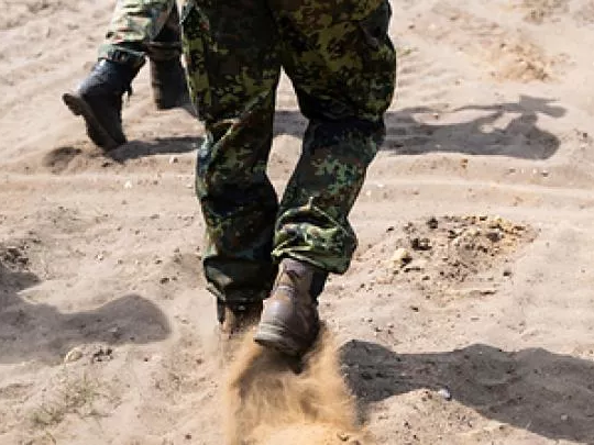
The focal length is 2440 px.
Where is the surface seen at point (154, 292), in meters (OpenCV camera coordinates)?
(-0.48, 0.24, 8.17)

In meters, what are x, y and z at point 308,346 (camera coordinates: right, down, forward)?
(0.03, 0.32, 6.32)

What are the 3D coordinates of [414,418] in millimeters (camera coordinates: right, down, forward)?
(306, 511, 6372)

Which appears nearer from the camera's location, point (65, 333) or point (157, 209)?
point (65, 333)

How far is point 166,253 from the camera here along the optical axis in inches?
347

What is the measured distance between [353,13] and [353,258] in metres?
2.57

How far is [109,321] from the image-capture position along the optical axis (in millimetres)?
7810

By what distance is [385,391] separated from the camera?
6669 mm

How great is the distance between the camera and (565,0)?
1555 cm

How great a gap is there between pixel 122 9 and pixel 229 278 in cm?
464

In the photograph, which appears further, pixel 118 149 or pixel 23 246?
pixel 118 149

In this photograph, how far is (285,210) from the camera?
6410 millimetres

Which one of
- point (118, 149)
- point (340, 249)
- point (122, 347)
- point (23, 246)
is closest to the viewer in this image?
point (340, 249)

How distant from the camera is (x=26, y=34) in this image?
14369 mm

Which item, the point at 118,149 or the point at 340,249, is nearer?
the point at 340,249

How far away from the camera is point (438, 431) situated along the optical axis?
6290 millimetres

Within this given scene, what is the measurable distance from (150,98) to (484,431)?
6.49 metres

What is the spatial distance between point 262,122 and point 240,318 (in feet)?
2.00

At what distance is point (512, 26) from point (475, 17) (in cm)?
44

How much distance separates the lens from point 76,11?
50.0 ft

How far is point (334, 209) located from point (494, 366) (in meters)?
0.85

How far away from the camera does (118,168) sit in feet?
35.3

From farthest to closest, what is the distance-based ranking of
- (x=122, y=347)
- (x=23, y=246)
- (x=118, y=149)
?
(x=118, y=149) > (x=23, y=246) > (x=122, y=347)
